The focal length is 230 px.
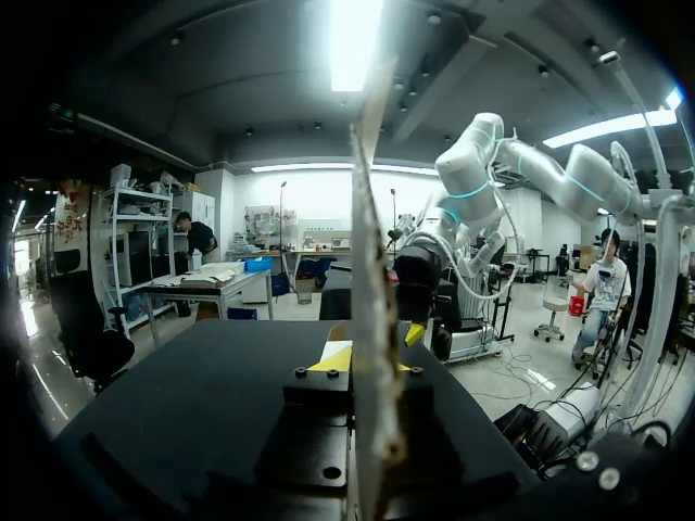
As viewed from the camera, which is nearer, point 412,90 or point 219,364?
point 219,364

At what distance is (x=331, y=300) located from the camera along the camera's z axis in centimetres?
112.2

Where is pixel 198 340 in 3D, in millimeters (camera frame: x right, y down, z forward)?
(-436, 198, 492)

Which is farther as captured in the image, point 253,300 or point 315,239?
point 315,239

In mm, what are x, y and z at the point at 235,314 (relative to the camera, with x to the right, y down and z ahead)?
(-1200, 452, 1981)

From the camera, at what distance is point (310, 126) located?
382.0 cm

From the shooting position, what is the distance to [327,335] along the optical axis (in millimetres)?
590

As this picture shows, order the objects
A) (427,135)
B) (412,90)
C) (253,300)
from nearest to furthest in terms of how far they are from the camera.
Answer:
1. (412,90)
2. (253,300)
3. (427,135)

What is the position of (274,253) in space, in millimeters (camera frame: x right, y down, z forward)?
(-1598, -283, 4176)

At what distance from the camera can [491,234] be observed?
57.87 inches

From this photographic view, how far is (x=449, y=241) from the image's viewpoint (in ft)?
1.52

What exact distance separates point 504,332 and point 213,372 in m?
2.59

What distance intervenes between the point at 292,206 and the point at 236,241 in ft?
4.61

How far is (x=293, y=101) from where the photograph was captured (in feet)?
9.47

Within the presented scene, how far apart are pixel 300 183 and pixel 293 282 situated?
2.14 m

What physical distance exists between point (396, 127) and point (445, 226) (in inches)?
153.99

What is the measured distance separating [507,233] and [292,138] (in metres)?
5.06

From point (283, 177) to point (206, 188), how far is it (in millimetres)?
1714

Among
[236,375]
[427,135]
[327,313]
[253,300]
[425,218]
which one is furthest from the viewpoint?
[427,135]

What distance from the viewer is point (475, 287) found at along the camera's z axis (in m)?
1.77

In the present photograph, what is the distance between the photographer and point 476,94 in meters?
2.34

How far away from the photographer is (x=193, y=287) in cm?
113.7
